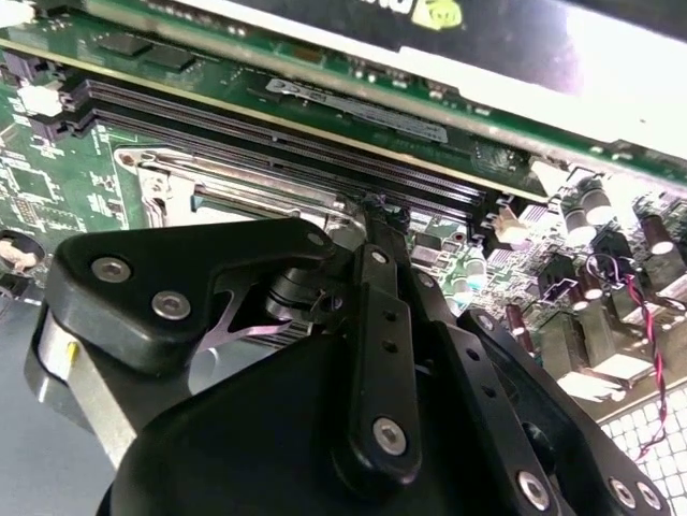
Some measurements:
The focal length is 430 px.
Input: How far does the point at [48, 134] lie from the point of view of this shot, in centimeters?
Output: 12.8
Input: Who's closer to the camera, the point at [28, 483] or the point at [116, 310]?
Output: point at [116, 310]
Input: What distance is the point at [344, 413] from the camera at, in centimeters?
Output: 6.6
Input: please estimate depth for the point at [563, 57]
Use centimeters.
Output: 4.4
Input: what depth is the point at [386, 444] at
Use centimeters.
Output: 6.1
Input: Distance of the point at [275, 441] from the lens, in centimeters?
Output: 6.2
